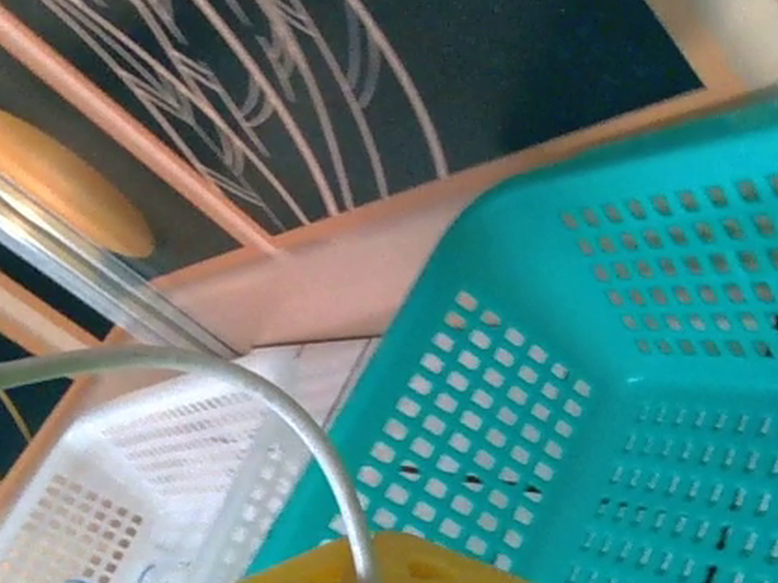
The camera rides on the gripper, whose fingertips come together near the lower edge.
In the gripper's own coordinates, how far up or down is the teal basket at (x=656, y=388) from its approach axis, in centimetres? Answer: 10.0 centimetres down.
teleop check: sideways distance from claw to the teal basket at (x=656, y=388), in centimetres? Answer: 12.6 centimetres to the right.
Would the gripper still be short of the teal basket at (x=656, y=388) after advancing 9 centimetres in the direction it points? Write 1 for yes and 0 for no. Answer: 1
